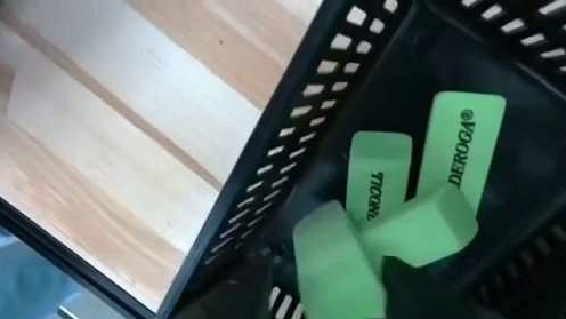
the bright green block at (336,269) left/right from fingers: right by 0.004 m
